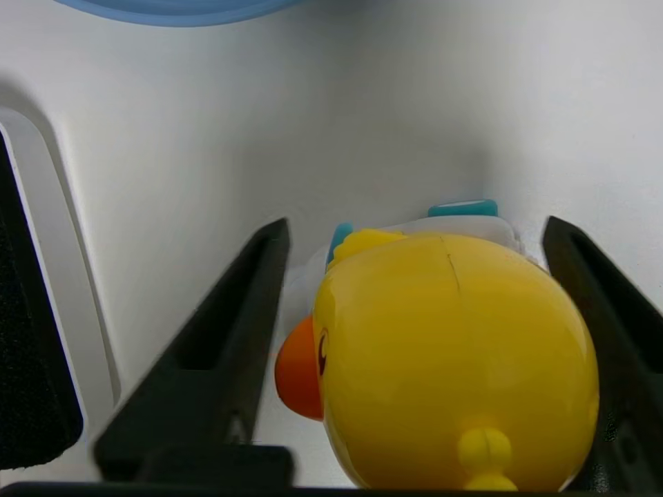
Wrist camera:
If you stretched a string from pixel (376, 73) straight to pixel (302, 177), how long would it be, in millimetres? ~49mm
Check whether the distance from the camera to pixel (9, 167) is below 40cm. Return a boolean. True
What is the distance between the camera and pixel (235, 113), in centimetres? That's 17.7cm.
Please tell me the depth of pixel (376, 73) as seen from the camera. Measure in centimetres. I'd estimate 17.0cm.
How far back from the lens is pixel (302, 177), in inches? Its depth is about 7.0in.
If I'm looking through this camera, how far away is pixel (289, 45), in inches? 6.8in, roughly.
